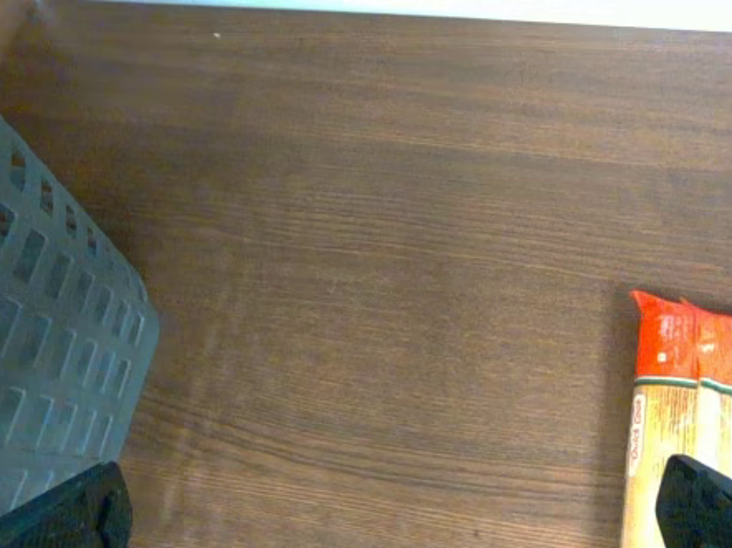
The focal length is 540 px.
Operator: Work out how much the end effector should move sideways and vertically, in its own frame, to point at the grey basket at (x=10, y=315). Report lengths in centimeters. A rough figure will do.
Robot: The in-plane displacement from the gripper axis to the grey basket at (x=10, y=315) amounts to 17cm to the left and 4cm down.
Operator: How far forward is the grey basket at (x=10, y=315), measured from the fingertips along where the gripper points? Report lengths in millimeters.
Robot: I'd say 135mm.
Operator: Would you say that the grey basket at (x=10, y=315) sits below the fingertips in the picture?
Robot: No.
